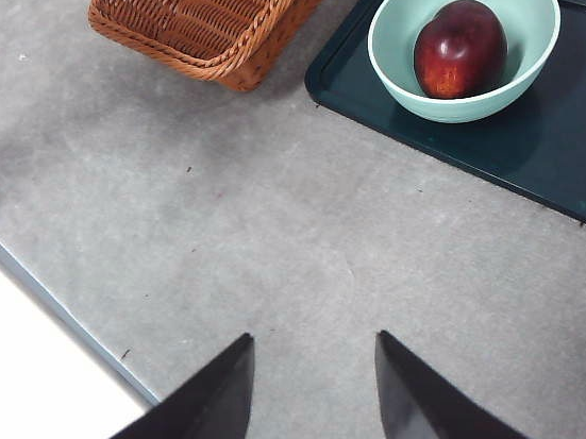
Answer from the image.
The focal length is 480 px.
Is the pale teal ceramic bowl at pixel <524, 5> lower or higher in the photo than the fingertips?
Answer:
higher
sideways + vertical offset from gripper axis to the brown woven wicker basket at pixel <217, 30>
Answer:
3.5 inches left, 3.4 inches up
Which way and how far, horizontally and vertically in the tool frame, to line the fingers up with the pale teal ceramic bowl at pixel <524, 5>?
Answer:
5.6 inches right, 3.9 inches up
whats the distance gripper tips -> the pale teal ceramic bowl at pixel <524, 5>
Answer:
approx. 12.2 inches
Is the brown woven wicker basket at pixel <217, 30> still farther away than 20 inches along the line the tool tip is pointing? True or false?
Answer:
false
